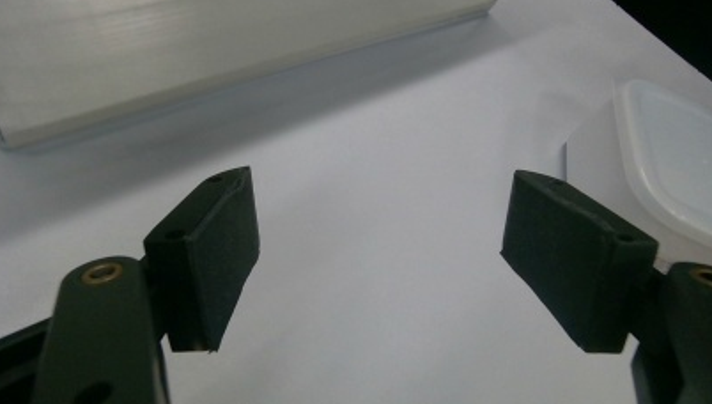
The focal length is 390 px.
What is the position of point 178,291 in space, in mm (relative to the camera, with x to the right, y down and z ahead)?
(-35, 17, 75)

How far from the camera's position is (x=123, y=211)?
0.188 meters

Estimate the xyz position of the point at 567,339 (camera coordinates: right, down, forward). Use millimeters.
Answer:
(125, 81, 225)

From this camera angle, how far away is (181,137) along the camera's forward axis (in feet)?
0.713

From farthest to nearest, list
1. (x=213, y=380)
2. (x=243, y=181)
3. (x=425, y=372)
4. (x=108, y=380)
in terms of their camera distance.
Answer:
(x=425, y=372) → (x=213, y=380) → (x=243, y=181) → (x=108, y=380)

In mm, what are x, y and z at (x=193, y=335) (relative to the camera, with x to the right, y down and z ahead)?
(-33, 27, 78)

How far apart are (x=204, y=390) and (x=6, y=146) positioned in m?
0.152

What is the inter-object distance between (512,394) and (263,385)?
0.419ft

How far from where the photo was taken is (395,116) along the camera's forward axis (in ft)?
0.904

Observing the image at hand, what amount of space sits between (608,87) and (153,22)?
0.404 m

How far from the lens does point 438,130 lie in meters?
0.280

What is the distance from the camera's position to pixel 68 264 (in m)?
0.169

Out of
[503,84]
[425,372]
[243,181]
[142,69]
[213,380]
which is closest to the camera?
[243,181]

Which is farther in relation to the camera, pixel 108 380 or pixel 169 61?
pixel 169 61

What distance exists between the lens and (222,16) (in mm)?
255

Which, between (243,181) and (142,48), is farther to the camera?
(142,48)

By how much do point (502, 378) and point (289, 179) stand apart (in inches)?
6.23

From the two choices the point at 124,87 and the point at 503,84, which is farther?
the point at 503,84

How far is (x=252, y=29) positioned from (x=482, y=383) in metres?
0.257

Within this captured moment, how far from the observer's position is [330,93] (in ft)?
0.880

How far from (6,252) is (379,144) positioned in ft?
0.658

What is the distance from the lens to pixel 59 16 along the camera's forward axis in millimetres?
219

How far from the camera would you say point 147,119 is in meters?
0.218
